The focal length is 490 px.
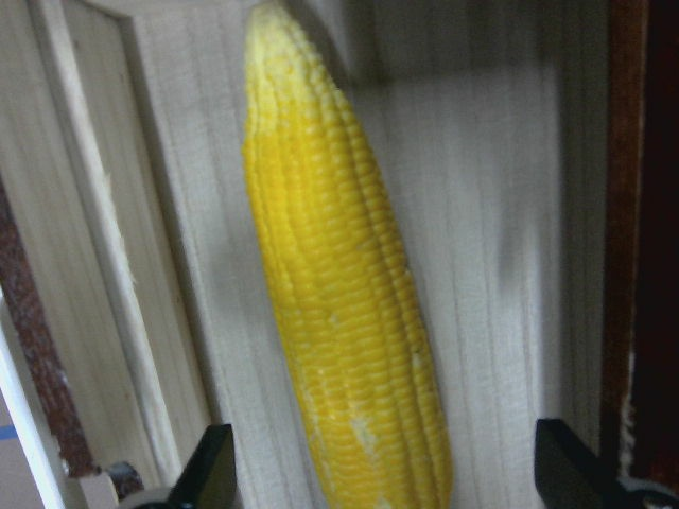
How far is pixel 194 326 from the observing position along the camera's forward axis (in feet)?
0.678

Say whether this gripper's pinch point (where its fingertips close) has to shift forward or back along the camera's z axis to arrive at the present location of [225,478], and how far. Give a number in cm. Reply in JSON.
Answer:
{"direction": "back", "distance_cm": 2.5}

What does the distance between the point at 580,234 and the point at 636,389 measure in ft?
0.230

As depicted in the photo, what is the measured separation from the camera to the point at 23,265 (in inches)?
5.33

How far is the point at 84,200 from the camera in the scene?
156 millimetres

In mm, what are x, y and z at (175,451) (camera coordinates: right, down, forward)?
(-62, 72, 182)

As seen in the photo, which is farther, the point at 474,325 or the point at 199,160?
the point at 474,325

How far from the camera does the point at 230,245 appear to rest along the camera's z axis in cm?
19.8

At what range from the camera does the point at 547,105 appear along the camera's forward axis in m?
0.190

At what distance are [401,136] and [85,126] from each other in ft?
0.360

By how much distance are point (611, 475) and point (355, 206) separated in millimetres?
96

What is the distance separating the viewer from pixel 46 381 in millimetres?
145

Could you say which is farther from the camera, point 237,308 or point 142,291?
point 237,308

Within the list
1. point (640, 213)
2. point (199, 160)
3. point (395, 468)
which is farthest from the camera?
point (199, 160)

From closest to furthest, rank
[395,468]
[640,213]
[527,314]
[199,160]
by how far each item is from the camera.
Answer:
[640,213] < [395,468] < [199,160] < [527,314]

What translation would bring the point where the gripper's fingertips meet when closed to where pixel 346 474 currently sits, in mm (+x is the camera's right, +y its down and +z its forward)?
(-11, 18, 10)

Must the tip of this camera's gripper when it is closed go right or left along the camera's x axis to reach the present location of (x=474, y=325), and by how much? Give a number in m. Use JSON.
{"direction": "right", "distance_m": 0.045}

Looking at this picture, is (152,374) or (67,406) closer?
(67,406)

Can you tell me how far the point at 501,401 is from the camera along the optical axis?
8.86 inches

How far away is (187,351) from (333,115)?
0.115 metres

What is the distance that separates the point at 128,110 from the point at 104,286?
2.51 inches

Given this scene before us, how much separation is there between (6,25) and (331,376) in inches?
5.43

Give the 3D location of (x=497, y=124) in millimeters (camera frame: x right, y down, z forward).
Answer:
(60, -51, 191)

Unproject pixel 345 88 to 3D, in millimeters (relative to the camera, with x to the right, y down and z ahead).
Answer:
(1, -63, 185)

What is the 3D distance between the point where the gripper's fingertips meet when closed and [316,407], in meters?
0.023

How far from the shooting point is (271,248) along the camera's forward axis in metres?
0.156

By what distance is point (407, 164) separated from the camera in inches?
7.64
